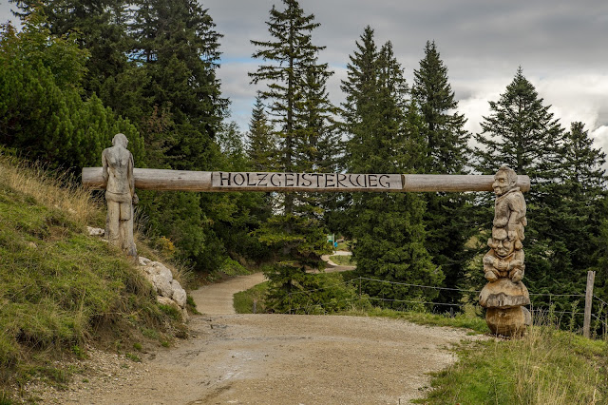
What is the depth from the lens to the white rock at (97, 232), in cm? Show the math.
Edges: (87, 230), (104, 233)
True span across the view ≈ 37.9 cm
Span in the image = √((104 − 87)² + (233 − 230)²) = 17 px
Focal length ≈ 490 px
Depth = focal length × true span / span in the image = 490 × 37.9 / 17 = 1092.4 cm
